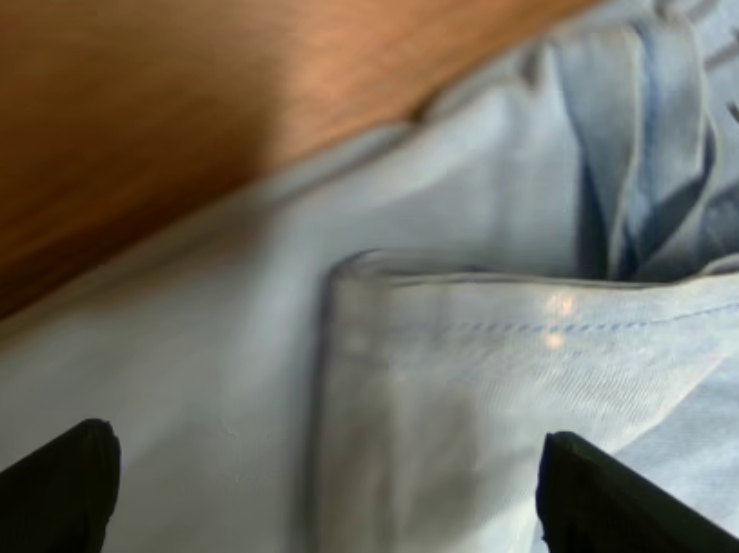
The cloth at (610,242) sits 4 inches from the gripper's fingertips.
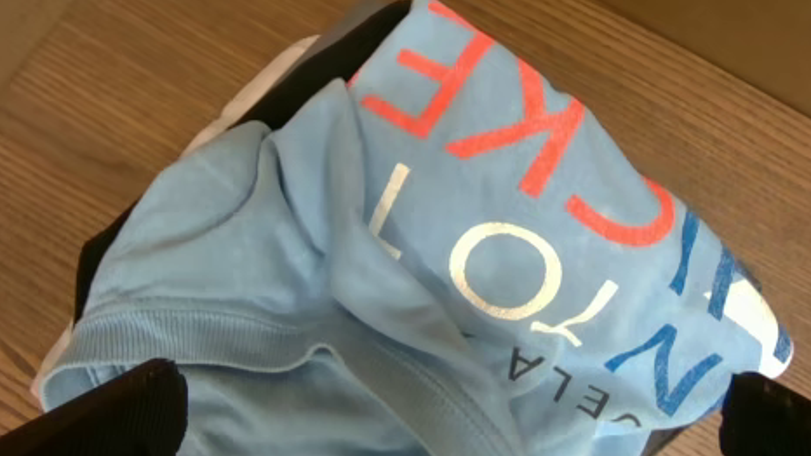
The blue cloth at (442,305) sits 4 inches from the gripper's fingertips.
